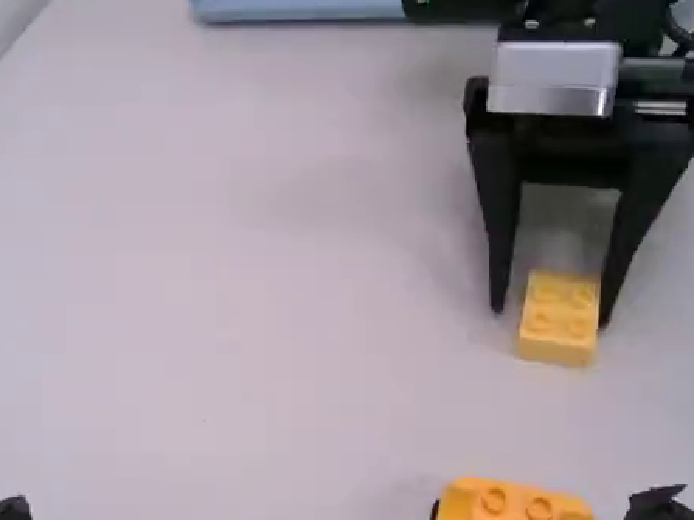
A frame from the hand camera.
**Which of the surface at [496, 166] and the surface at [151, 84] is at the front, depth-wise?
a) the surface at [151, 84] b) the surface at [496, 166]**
b)

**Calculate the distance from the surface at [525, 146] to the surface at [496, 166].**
0.6in

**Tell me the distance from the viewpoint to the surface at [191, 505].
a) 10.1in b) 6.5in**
a)

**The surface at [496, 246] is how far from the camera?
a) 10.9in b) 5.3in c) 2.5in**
a)

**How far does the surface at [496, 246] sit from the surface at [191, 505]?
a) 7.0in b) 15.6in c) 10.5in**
a)

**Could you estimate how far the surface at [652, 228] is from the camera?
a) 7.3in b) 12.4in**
b)

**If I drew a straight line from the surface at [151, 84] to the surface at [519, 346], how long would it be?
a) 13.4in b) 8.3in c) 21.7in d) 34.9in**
a)

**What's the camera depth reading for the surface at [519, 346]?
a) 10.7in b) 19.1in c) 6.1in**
a)

